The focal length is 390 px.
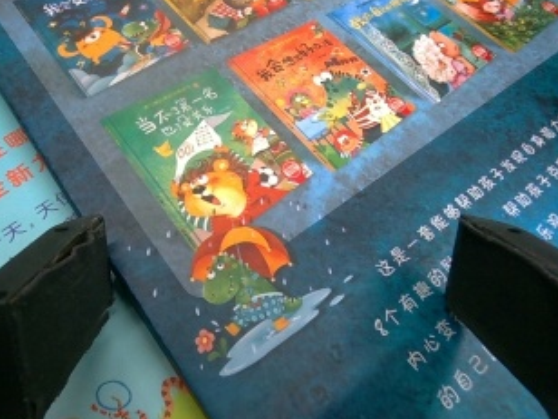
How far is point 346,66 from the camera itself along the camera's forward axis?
12.6 centimetres

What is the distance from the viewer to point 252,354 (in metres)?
0.08

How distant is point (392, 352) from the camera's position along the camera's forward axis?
9.0cm

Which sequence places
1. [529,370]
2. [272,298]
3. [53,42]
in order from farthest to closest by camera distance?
1. [53,42]
2. [272,298]
3. [529,370]

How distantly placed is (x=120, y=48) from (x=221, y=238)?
0.231 feet

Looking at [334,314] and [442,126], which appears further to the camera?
[442,126]

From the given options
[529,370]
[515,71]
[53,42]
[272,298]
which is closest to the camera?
[529,370]

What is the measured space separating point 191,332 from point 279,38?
0.312 feet

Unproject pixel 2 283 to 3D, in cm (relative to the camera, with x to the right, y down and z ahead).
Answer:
(-4.3, 1.2, 5.7)

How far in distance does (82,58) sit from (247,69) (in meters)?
0.05

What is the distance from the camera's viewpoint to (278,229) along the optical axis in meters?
0.10

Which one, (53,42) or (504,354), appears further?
(53,42)

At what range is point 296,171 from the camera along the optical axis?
10.4cm

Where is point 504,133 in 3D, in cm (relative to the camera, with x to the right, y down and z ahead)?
(6.6, -2.2, 12.2)

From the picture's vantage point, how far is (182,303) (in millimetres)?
86

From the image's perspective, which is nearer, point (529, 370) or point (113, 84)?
point (529, 370)

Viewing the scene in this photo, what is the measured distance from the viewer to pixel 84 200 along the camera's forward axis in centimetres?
9.3

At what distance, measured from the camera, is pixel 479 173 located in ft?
0.38

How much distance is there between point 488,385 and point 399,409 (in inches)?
0.81

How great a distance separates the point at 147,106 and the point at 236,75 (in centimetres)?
2.8

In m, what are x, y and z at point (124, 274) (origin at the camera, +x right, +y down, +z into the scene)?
(-0.036, 0.015, 0.088)

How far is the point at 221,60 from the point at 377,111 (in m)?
0.05

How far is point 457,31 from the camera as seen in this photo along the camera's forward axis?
0.472 ft
